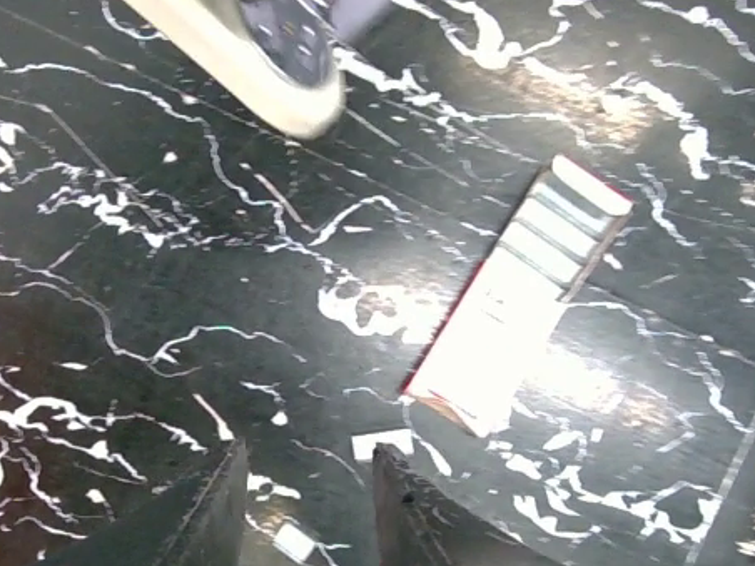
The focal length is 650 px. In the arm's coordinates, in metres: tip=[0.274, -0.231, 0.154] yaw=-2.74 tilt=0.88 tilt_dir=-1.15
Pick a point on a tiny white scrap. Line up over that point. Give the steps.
Tiny white scrap: pixel (400, 436)
Going straight down, the gripper lands at: (315, 422)
Error right in the image ≈ 0.038 m
Error up in the image ≈ -0.005 m
Image right, in the arm's axes = (cos(yaw), sin(yaw)) = (cos(-2.74), sin(-2.74)) = (-0.920, -0.391)
Image up, in the arm's axes = (-sin(yaw), cos(yaw)) = (0.391, -0.920)
Move = error right × image right + error up × image up = 0.038 × (-0.920, -0.391) + (-0.005) × (0.391, -0.920) = (-0.037, -0.010) m
Goal = tip + move = (0.274, -0.231) + (-0.037, -0.010) = (0.237, -0.241) m
Distance to move = √((-0.037)² + (-0.010)²) = 0.038 m
Lined up before the move (within 0.02 m)? 0.038 ≥ 0.02, so no
